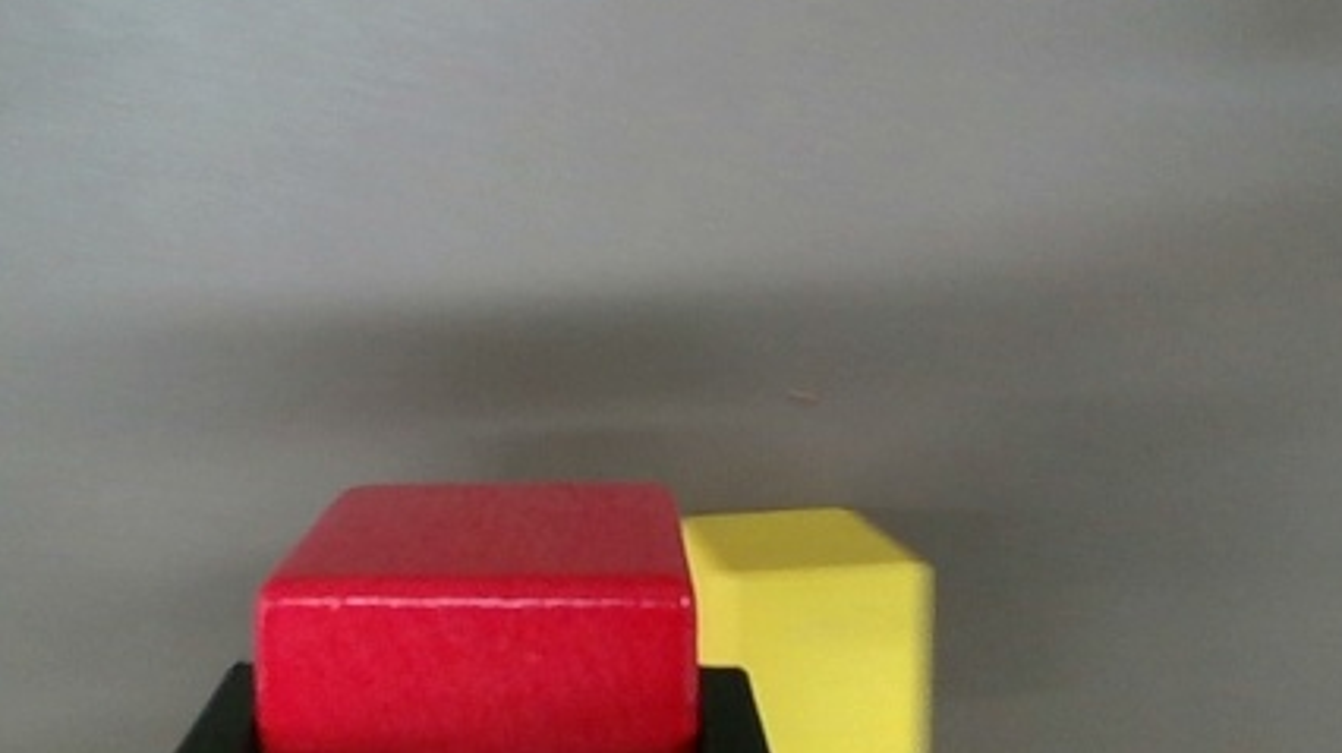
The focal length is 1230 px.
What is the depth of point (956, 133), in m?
0.320
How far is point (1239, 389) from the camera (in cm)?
34.0
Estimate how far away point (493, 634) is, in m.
0.138
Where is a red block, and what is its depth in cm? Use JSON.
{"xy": [477, 650], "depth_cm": 13.9}
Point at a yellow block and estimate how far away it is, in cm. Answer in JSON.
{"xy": [814, 600], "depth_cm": 27.0}
